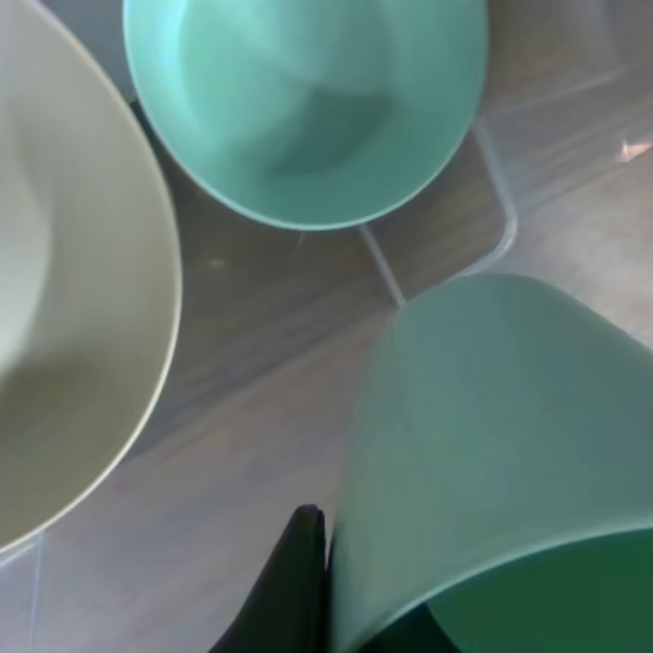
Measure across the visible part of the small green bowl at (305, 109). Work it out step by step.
Physical size ≈ 11.0 cm
Edge pixels: (146, 115), (474, 115)
Apparent size = 474 - 146 = 328 px
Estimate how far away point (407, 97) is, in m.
0.23
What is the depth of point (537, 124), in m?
0.29
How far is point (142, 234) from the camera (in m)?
0.20
